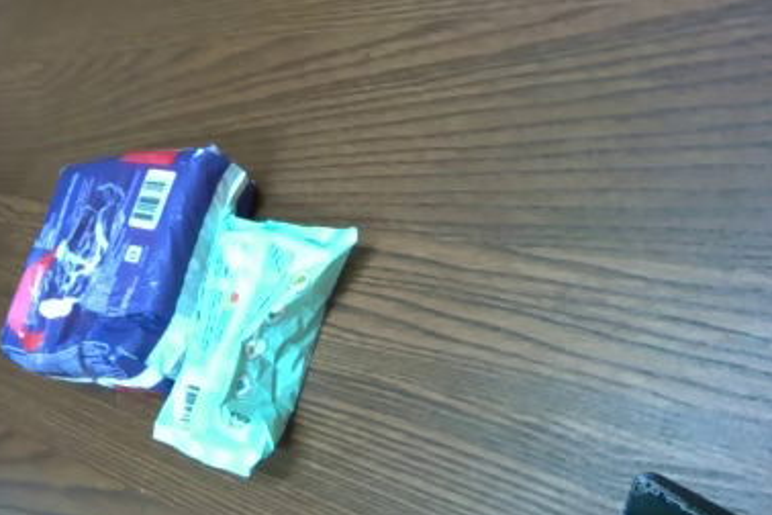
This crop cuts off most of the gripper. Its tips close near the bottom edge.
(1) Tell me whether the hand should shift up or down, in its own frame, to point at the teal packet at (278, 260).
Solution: Down.
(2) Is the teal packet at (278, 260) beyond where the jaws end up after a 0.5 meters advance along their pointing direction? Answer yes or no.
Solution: No.
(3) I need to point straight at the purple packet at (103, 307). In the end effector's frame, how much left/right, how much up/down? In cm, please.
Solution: 10.1 centimeters left; 8.7 centimeters down.
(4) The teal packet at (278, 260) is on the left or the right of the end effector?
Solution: Left.
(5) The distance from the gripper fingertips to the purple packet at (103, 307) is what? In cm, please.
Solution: Approx. 26.2 centimeters.
